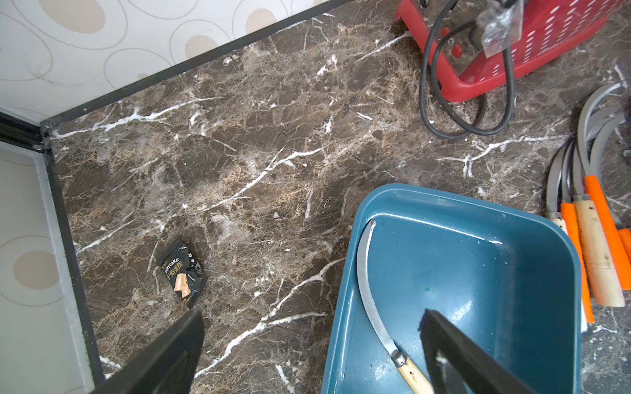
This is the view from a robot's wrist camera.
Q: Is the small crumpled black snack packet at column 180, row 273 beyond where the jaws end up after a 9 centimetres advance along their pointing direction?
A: Yes
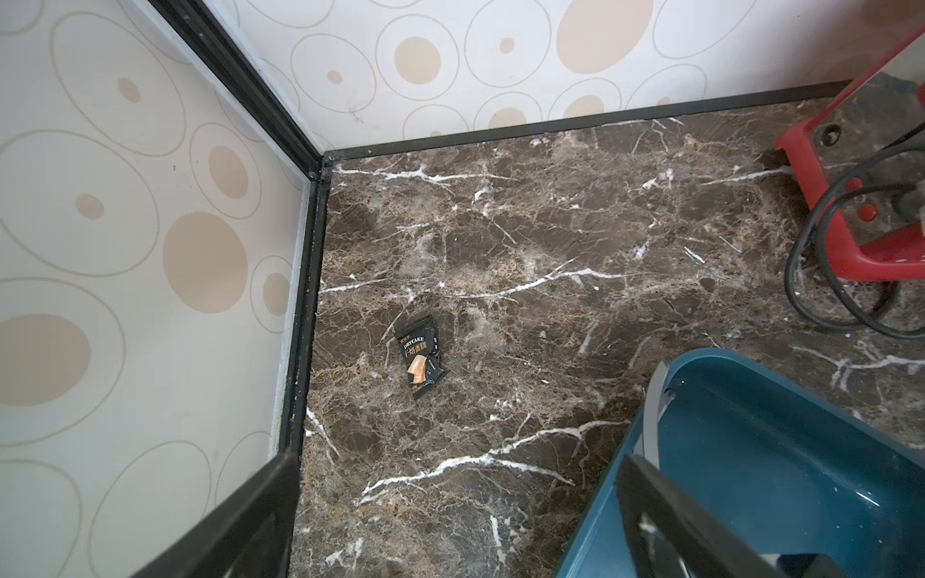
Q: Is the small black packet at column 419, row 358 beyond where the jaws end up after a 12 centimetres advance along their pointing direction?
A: Yes
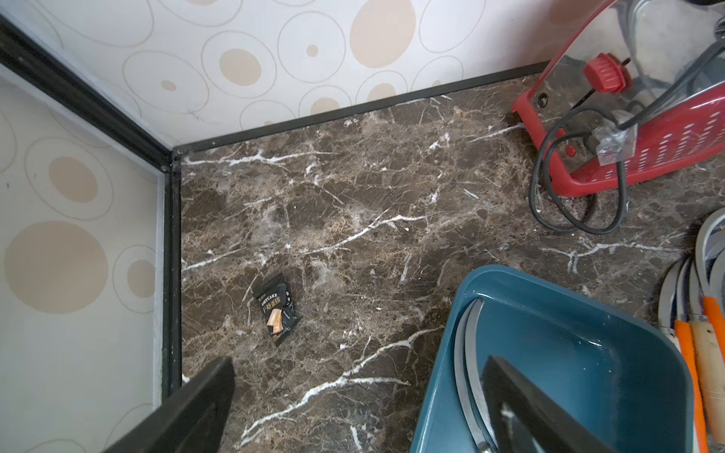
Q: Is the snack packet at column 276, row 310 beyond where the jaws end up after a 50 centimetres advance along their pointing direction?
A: No
